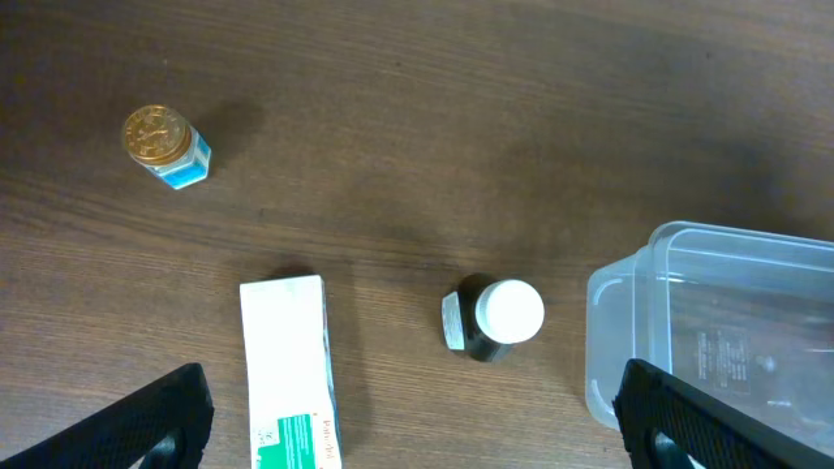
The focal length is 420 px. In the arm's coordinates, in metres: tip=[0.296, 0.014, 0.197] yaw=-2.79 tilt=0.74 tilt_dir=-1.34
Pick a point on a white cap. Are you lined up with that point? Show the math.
White cap: at (502, 317)
Where the gripper would land if lowered vertically: (385, 365)
Error right in the picture: about 0.050 m
Error up in the picture: about 0.024 m
Picture right, in the arm's axes = (cos(yaw), sin(yaw)) = (cos(-2.79), sin(-2.79)) = (-0.939, -0.344)
Picture up, in the arm's axes = (-sin(yaw), cos(yaw)) = (0.344, -0.939)
Move = error right * picture right + error up * picture up = 0.050 * (-0.939, -0.344) + 0.024 * (0.344, -0.939) = (-0.039, -0.040) m
Goal = tip + move = (0.296, 0.014) + (-0.039, -0.040) = (0.257, -0.026) m
Distance to move = sqrt((-0.039)^2 + (-0.040)^2) = 0.056 m
Lined up (within 0.02 m)? 0.056 >= 0.02, so no
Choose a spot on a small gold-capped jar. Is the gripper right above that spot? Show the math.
Small gold-capped jar: at (163, 145)
Where the gripper would land if lowered vertically: (385, 365)
Error right in the picture: about -0.146 m
Error up in the picture: about 0.133 m
Picture right, in the arm's axes = (cos(yaw), sin(yaw)) = (cos(-2.79), sin(-2.79)) = (-0.939, -0.344)
Picture up, in the arm's axes = (-sin(yaw), cos(yaw)) = (0.344, -0.939)
Move = error right * picture right + error up * picture up = -0.146 * (-0.939, -0.344) + 0.133 * (0.344, -0.939) = (0.183, -0.075) m
Goal = tip + move = (0.296, 0.014) + (0.183, -0.075) = (0.479, -0.061) m
Distance to move = sqrt(0.183^2 + (-0.075)^2) = 0.198 m
Lined up (within 0.02 m)? 0.198 >= 0.02, so no
